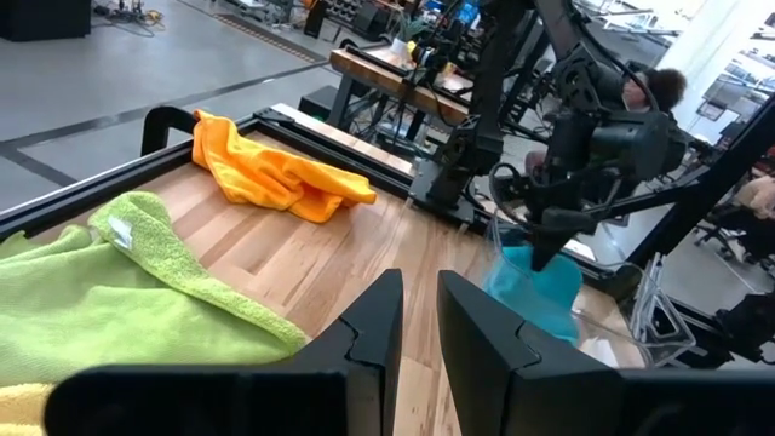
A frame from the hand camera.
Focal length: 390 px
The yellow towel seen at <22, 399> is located 27.6 cm from the end effector's fingertips.
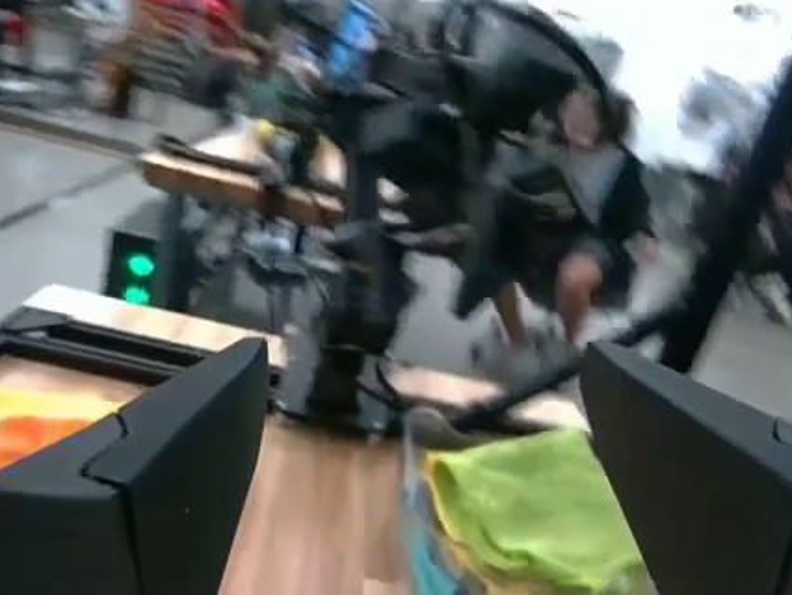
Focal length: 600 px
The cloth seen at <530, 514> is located 42.3 cm from the end effector's fingertips.
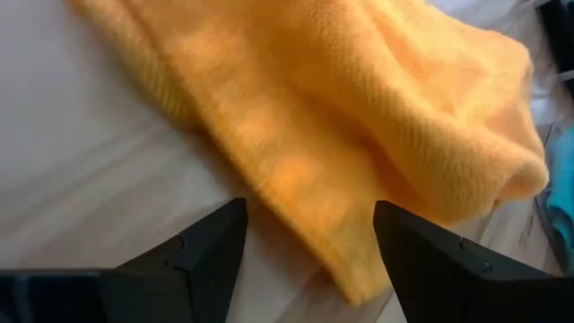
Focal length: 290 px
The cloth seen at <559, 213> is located 27.8 cm from the end effector's fingertips.
